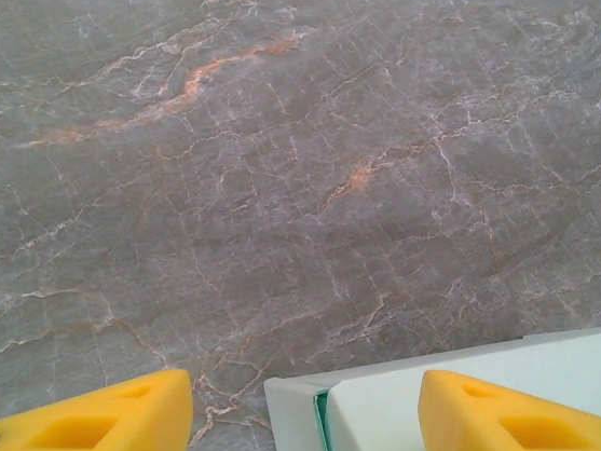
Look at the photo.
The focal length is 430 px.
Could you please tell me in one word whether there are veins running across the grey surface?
Yes
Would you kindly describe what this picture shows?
A grey, veined surface fills most of the view, with a white box-like object at the bottom and two yellow gripper fingers at the lower edge.
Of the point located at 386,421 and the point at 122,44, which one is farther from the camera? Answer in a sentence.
The point at 122,44 is further.
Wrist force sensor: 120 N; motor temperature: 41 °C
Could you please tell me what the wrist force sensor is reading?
The wrist force sensor is reading 120 N.
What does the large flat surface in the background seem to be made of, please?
It seems to be made of marble or a similar-looking stone.
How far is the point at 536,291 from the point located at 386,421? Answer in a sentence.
They're about 7.3 in apart.
